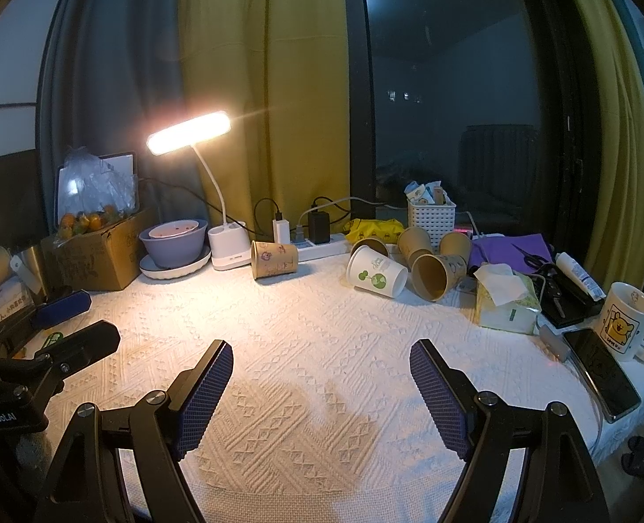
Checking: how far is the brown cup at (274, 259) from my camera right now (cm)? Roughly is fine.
49 cm.

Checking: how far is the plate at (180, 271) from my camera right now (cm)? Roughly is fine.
51 cm.

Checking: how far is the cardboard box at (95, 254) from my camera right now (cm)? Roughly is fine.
41 cm.

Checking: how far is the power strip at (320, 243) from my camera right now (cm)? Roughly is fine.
61 cm.

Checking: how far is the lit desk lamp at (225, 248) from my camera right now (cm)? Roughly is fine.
59 cm.

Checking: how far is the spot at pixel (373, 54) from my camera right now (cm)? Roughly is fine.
53 cm.

